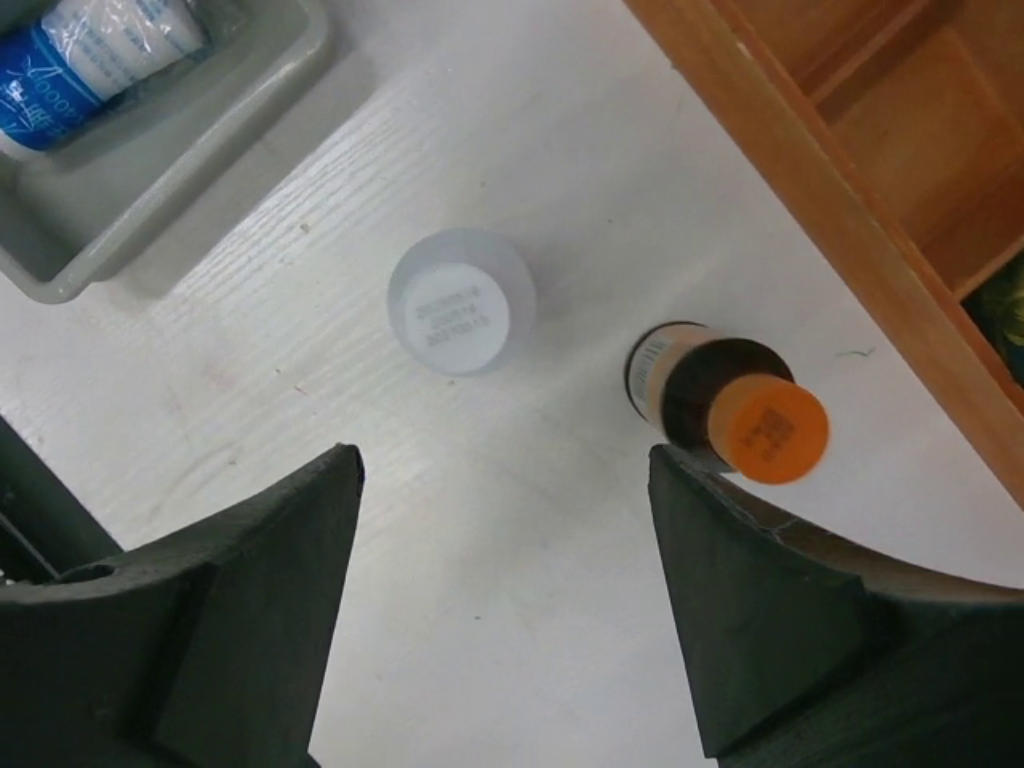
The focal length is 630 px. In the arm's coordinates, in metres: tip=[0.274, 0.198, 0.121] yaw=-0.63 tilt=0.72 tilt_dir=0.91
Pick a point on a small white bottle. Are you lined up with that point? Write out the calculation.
Small white bottle: at (460, 292)
Going straight down, the gripper lands at: (497, 381)
Gap right in the picture ~ -0.010 m
Gap up in the picture ~ 0.038 m
Picture right, in the arm's axes = (cos(yaw), sin(yaw)) = (cos(-0.63), sin(-0.63)) = (0.808, -0.589)
Picture up, in the arm's axes = (-sin(yaw), cos(yaw)) = (0.589, 0.808)
Move = gap right * picture right + gap up * picture up = -0.010 * (0.808, -0.589) + 0.038 * (0.589, 0.808) = (0.014, 0.037) m
New position = tip + move = (0.274, 0.198) + (0.014, 0.037) = (0.288, 0.235) m
Distance to move = sqrt(0.014**2 + 0.037**2) = 0.040 m
Lined up (within 0.02 m)? 0.040 >= 0.02, so no
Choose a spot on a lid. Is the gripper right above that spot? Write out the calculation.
Lid: at (765, 423)
Going straight down, the gripper lands at: (497, 381)
Gap right in the picture ~ 0.070 m
Gap up in the picture ~ 0.004 m
Picture right, in the arm's axes = (cos(yaw), sin(yaw)) = (cos(-0.63), sin(-0.63)) = (0.808, -0.589)
Picture up, in the arm's axes = (-sin(yaw), cos(yaw)) = (0.589, 0.808)
Move = gap right * picture right + gap up * picture up = 0.070 * (0.808, -0.589) + 0.004 * (0.589, 0.808) = (0.059, -0.038) m
New position = tip + move = (0.274, 0.198) + (0.059, -0.038) = (0.333, 0.160) m
Distance to move = sqrt(0.059**2 + (-0.038)**2) = 0.070 m
Lined up (within 0.02 m)? 0.070 >= 0.02, so no
